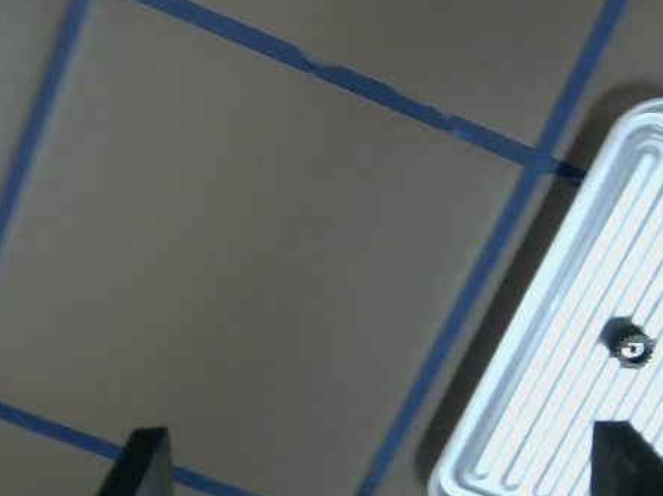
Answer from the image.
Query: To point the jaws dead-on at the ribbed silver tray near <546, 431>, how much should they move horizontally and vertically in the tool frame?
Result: right by 11.0 centimeters and down by 10.1 centimeters
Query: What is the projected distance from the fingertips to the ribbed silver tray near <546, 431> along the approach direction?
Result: 21.6 centimeters
